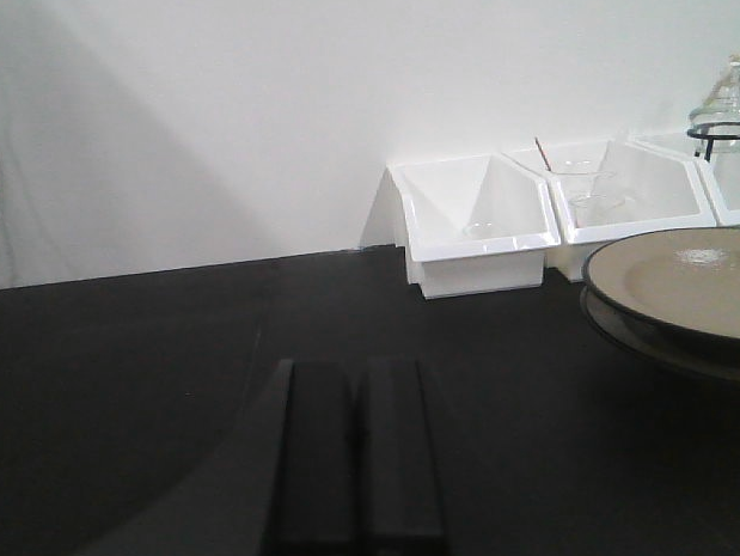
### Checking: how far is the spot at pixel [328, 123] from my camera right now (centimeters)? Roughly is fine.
78 centimeters from the camera.

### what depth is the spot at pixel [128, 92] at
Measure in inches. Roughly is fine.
Maybe 30 inches.

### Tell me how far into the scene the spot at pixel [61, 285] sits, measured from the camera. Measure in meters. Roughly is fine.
Depth: 0.83 meters.

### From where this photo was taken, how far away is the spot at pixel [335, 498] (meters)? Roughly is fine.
0.08 meters from the camera.

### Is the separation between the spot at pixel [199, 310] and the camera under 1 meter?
yes

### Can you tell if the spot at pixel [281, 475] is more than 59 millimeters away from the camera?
yes

